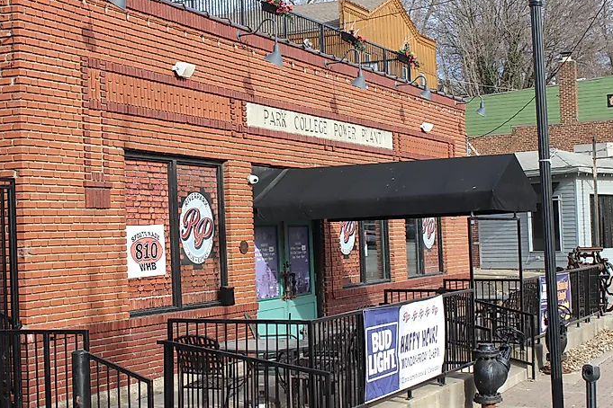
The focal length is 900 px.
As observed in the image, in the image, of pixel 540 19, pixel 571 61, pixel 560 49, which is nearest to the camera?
pixel 540 19

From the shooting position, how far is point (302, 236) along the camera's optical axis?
1510 cm

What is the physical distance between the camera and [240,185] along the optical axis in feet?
42.0

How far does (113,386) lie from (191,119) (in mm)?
3629

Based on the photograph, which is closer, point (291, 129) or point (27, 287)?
point (27, 287)

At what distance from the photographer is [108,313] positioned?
1015 centimetres

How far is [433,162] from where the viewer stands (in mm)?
12927

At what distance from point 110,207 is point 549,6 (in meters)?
44.1

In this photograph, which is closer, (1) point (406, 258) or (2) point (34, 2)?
(2) point (34, 2)

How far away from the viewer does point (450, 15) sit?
49675 mm

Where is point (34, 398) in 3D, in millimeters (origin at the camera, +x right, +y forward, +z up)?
(-2717, 9021, -1948)

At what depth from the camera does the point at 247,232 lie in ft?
42.1

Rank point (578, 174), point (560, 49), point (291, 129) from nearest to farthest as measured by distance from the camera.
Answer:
1. point (291, 129)
2. point (578, 174)
3. point (560, 49)

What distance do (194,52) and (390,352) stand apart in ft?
16.7

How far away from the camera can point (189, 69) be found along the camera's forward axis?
11.6 meters

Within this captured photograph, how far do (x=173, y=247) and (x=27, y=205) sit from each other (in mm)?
2571

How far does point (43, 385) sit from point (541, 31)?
5.94 m

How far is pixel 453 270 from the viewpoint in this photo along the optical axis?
1997 centimetres

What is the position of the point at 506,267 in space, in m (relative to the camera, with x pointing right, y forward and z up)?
(7.09, 31.94, -2.25)

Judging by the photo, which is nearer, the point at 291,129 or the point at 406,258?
the point at 291,129

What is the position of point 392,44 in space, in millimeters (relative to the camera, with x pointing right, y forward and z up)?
(2206, 23209, 4122)

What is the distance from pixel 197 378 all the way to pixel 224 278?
4.36 metres

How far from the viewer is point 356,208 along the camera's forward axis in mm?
12614
